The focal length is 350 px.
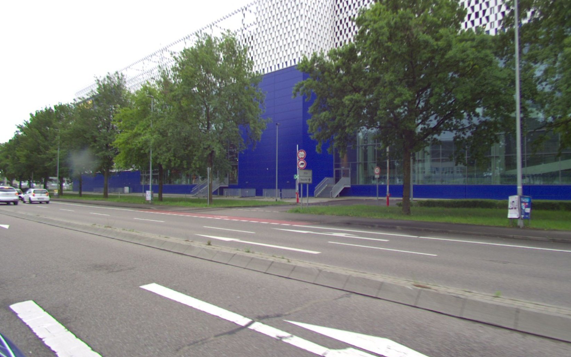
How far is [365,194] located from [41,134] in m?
56.9

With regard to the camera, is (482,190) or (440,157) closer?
(482,190)

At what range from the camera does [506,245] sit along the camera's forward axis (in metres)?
9.80

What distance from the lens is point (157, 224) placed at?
14924 mm

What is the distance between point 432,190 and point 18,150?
67.1 meters

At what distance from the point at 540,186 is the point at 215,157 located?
102ft

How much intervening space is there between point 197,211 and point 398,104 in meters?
16.1

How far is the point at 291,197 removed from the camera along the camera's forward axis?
45066 mm

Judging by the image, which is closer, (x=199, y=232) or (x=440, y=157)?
(x=199, y=232)

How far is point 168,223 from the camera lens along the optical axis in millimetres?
15180

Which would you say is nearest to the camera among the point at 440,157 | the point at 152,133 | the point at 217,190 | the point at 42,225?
the point at 42,225

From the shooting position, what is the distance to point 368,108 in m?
17.8

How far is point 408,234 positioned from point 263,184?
36.8 m

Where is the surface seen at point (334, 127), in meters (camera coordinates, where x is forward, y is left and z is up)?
(22.45, -3.14, 3.18)

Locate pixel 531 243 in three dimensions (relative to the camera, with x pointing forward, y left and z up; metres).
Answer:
(10.36, -7.31, -1.88)

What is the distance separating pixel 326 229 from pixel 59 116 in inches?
2623

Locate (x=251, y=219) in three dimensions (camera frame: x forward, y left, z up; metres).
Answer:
(19.31, 1.87, -2.21)

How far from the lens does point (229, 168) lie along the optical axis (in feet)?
114

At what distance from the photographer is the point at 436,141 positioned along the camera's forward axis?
943 inches

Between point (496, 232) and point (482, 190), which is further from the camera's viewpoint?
point (482, 190)

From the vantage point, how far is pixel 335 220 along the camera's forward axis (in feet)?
57.1

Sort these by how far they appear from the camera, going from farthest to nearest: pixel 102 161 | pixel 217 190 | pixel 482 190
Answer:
pixel 217 190, pixel 102 161, pixel 482 190

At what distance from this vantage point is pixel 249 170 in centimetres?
5056
